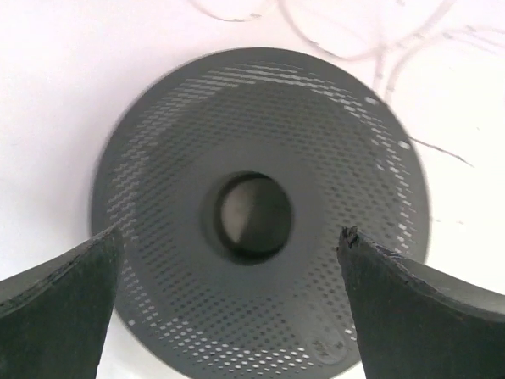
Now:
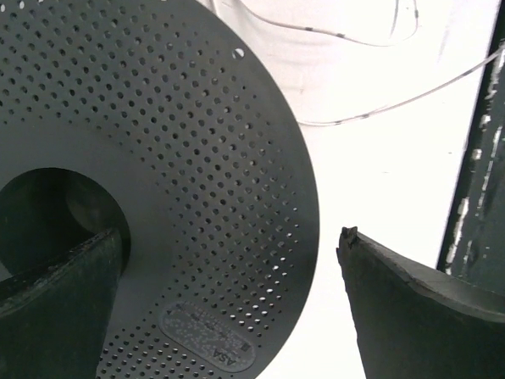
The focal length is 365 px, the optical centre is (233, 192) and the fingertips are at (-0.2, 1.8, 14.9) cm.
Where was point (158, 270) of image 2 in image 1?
[300, 261]
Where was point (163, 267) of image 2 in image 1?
[304, 260]
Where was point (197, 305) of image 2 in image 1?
[317, 298]
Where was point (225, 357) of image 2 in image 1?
[321, 348]
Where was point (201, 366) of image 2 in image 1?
[300, 349]
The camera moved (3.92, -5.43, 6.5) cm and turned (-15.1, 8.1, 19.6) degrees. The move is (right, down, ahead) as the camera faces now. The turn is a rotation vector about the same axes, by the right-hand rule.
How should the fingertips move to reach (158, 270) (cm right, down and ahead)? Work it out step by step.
In image 1: (300, 261)
Lens distortion: small
Without the rotation = (300, 261) rotated by (15.1, -8.1, -19.6) degrees = (251, 148)
Shift in y = 148 - 270 = -122 px
Pixels from centre = 148 - 192 = -44 px
Depth = (focal length × move down - pixels from centre × move ahead) / shift = (365 × (-5.43) - (-44) × 6.5) / (-122) = (-1981.95 - (-286)) / (-122) = -1695.95 / (-122) = 13.9 cm
Right of the camera = (x - centre x) × depth / focal length = (158 - 233) × 13.9 / 365 = -2.9 cm
Down from the camera = (y - centre y) × depth / focal length = (270 - 192) × 13.9 / 365 = 3.0 cm
From the fingertips = (right, down, depth) - fingertips = (-2.9, 3.0, 13.9) - (-0.2, 1.8, 14.9) = (-2.7, 1.2, -1.0) cm
Between the fingers? maybe
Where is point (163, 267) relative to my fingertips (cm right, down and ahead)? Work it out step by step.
In image 1: (304, 260)
Lens distortion: small
Without the rotation = (304, 260) rotated by (15.1, -8.1, -19.6) degrees = (254, 146)
Shift in y = 146 - 267 = -121 px
Pixels from centre = 146 - 192 = -46 px
Depth = (focal length × move down - pixels from centre × move ahead) / shift = (365 × (-5.43) - (-46) × 6.5) / (-121) = (-1981.95 - (-299)) / (-121) = -1682.95 / (-121) = 13.9 cm
Right of the camera = (x - centre x) × depth / focal length = (163 - 233) × 13.9 / 365 = -2.7 cm
Down from the camera = (y - centre y) × depth / focal length = (267 - 192) × 13.9 / 365 = 2.9 cm
From the fingertips = (right, down, depth) - fingertips = (-2.7, 2.9, 13.9) - (-0.2, 1.8, 14.9) = (-2.5, 1.1, -1.0) cm
Between the fingers? maybe
